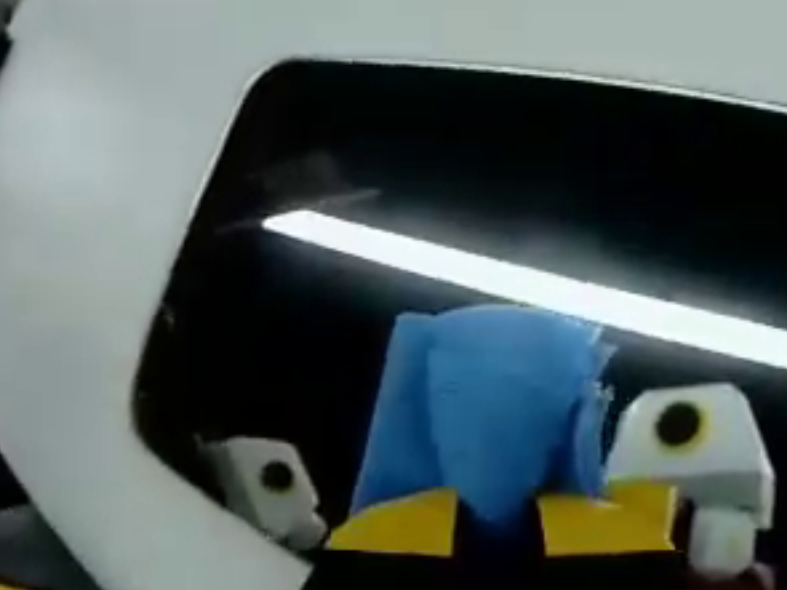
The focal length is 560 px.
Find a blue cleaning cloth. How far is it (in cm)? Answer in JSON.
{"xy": [494, 401], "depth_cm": 10.6}
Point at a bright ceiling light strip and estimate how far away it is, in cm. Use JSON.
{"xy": [646, 316], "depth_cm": 13.3}
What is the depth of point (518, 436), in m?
0.104
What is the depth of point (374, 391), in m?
0.152
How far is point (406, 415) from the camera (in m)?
0.114
